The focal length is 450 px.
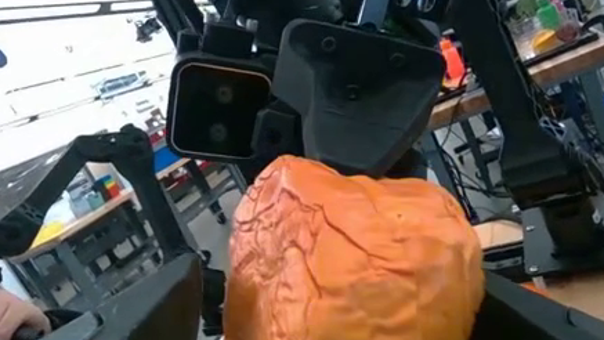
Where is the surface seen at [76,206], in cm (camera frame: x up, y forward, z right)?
(-28.8, 343.0, -177.9)

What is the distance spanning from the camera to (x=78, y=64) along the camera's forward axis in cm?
495.8

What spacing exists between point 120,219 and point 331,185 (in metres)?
3.967

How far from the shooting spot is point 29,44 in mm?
4511

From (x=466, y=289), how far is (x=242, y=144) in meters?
0.146

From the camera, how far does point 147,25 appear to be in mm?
5469

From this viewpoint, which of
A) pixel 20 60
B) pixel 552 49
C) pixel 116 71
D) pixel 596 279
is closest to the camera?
pixel 596 279

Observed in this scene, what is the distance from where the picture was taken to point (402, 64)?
0.567ft

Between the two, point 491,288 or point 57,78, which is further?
point 57,78

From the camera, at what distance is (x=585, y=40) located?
1579mm

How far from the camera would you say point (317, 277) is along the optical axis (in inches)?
3.13

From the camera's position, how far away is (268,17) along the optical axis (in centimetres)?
21.4

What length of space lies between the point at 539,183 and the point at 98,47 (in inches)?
216.12

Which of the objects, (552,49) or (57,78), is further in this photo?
(57,78)

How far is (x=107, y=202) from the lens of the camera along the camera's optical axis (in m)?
3.533

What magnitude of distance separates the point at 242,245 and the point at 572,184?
0.506 metres

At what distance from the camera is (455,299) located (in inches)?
3.05

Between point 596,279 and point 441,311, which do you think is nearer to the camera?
point 441,311

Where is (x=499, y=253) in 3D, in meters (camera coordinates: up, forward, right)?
(-0.115, 0.626, 0.271)

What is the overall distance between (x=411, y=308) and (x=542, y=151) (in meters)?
0.484

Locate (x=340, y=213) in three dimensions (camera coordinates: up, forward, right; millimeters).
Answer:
(-8, 87, 7)

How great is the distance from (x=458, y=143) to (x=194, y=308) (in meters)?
3.171

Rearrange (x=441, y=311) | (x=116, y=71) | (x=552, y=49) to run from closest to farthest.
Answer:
1. (x=441, y=311)
2. (x=552, y=49)
3. (x=116, y=71)
